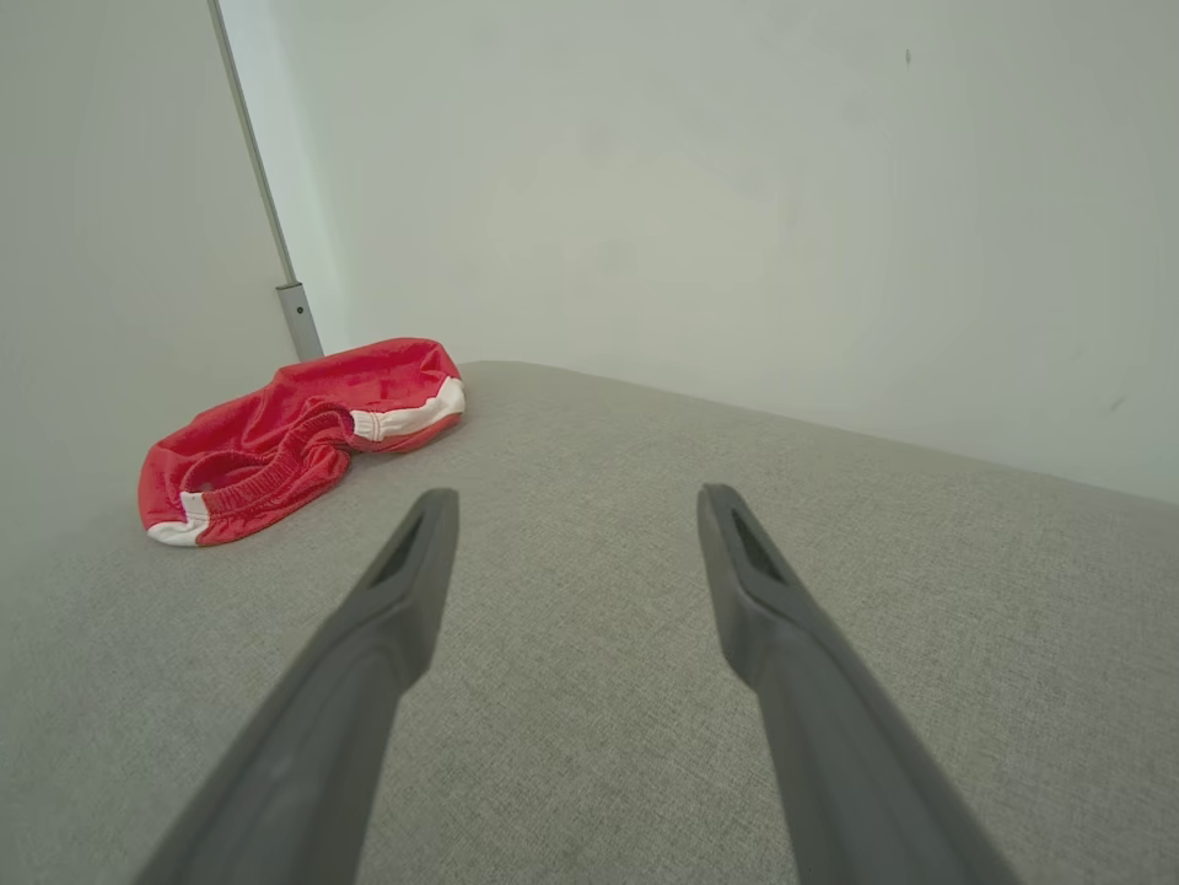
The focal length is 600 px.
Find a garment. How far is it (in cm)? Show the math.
Pixel: (291, 435)
Endpoints: (141, 518), (449, 356)
Span in pixels = sqrt((449 - 141)^2 + (518 - 356)^2) = 348 px
Real span ≈ 25.3 cm
Depth = focal length * real span / span in pixels = 600 * 25.3 / 348 = 43.6 cm
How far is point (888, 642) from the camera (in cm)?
23.6
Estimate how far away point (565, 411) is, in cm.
48.0
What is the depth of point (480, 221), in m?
0.808
